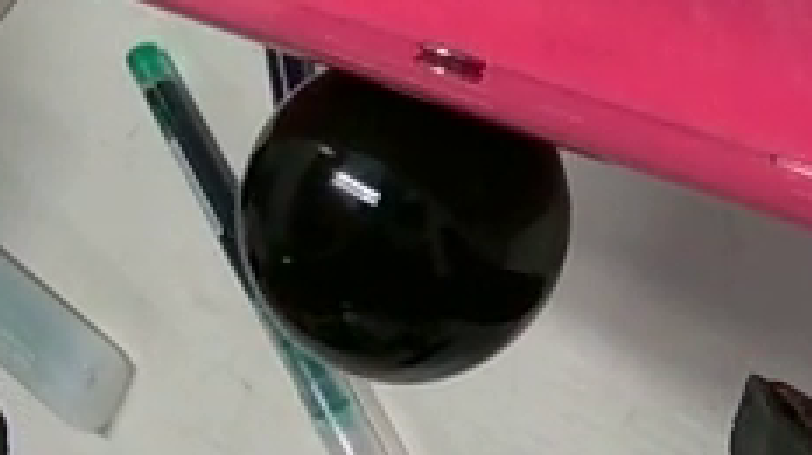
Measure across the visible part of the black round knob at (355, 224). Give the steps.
True span ≈ 3.1 cm
Endpoints: (242, 186), (546, 290)
Span in pixels = √((546 − 242)² + (290 − 186)²) = 321 px
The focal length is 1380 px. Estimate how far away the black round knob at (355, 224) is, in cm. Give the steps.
Depth = focal length × true span / span in pixels = 1380 × 3.1 / 321 = 13.3 cm
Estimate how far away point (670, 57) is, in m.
0.135
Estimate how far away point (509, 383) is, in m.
0.291
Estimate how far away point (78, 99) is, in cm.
37.1
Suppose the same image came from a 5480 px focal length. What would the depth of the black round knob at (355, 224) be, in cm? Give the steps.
Depth = focal length × true span / span in pixels = 5480 × 3.1 / 321 = 52.9 cm
